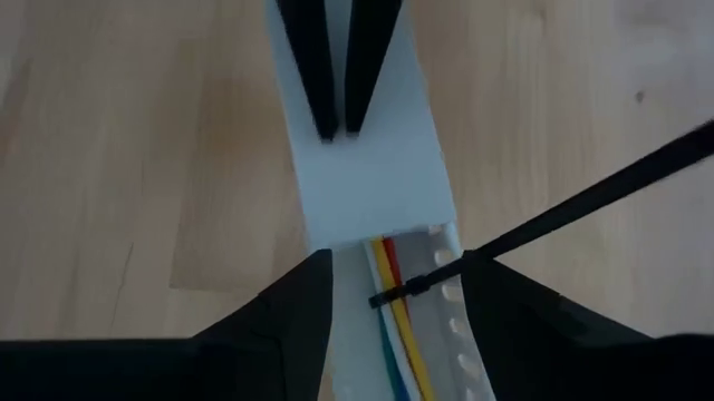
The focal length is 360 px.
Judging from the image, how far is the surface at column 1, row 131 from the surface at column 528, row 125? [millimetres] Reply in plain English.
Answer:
The real-world distance between the surface at column 1, row 131 and the surface at column 528, row 125 is approximately 246 millimetres.
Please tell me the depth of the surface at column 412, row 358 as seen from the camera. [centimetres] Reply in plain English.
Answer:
The surface at column 412, row 358 lies at roughly 15.1 centimetres from the camera.
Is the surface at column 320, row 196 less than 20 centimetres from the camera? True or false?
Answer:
true
